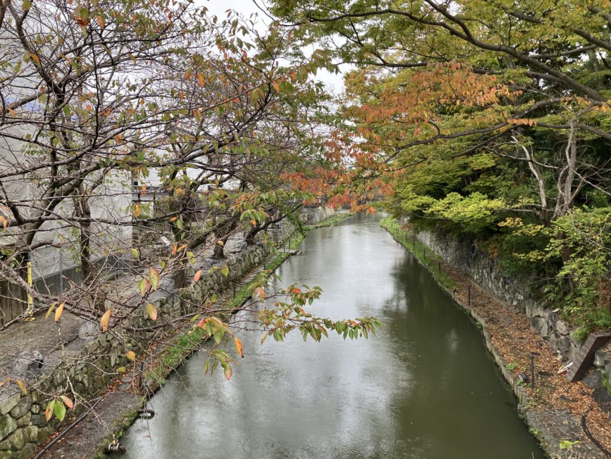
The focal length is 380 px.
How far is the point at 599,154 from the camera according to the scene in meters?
11.5

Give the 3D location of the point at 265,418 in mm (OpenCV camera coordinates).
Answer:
(-787, 3678, 7363)

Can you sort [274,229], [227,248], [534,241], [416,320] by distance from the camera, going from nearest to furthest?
[534,241], [416,320], [227,248], [274,229]

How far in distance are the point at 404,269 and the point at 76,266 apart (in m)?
15.1

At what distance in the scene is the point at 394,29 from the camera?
6.59 m

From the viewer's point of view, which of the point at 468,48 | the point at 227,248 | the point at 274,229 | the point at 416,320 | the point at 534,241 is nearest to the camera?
the point at 468,48

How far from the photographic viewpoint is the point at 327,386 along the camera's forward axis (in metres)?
8.52

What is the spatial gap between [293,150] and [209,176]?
3.14 m

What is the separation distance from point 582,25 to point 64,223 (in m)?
12.3

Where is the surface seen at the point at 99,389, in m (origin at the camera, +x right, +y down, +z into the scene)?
(-4.08, 3.16, 7.45)

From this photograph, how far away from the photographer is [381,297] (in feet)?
50.2

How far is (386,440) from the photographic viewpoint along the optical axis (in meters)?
6.72

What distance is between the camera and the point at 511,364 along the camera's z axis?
873 cm

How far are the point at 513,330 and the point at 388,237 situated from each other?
22284 mm

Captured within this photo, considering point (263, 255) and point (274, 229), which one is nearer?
point (263, 255)

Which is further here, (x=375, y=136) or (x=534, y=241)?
(x=534, y=241)

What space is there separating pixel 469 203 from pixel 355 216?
151ft

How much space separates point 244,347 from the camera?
35.2 ft

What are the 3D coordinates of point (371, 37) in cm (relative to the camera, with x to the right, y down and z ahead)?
(120, -349, 688)

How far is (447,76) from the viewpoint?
6.29 metres

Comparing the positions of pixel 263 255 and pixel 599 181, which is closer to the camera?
pixel 599 181

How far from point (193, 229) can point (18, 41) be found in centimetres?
454

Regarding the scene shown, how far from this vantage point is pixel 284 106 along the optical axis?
26.4ft
